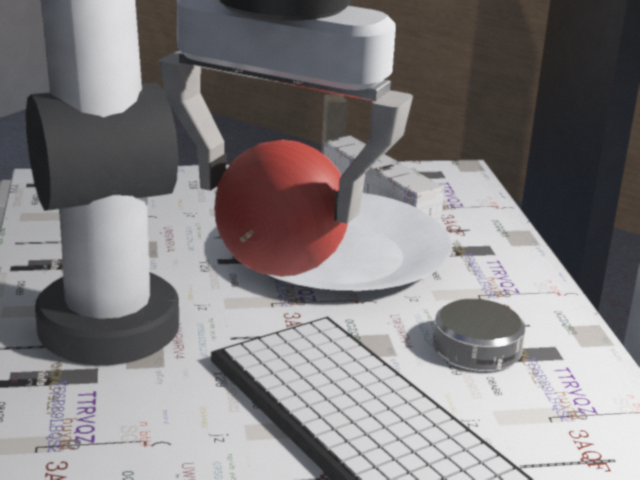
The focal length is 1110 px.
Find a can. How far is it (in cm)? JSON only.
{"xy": [478, 335], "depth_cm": 101.3}
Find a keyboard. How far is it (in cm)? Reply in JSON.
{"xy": [356, 409], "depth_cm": 93.1}
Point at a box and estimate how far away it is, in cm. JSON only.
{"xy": [388, 177], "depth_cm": 132.2}
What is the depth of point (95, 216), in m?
0.964
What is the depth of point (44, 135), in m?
0.911
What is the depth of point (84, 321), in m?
1.004
